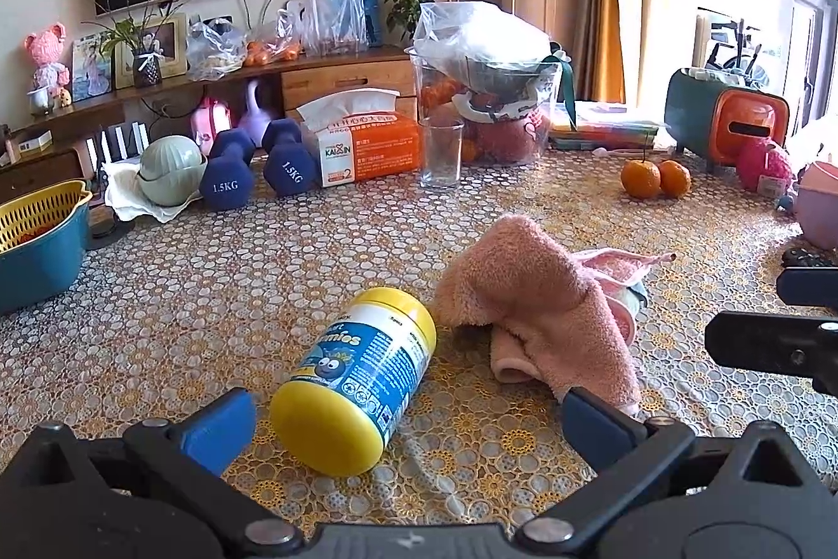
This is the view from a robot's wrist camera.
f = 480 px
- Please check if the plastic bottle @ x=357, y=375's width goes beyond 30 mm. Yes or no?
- yes
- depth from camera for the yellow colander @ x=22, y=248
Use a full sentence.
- The yellow colander @ x=22, y=248 lies at roughly 325 mm from the camera.
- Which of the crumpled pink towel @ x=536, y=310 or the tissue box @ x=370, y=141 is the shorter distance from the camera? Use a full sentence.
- Of the crumpled pink towel @ x=536, y=310 and the tissue box @ x=370, y=141, the lower depth value goes to the crumpled pink towel.
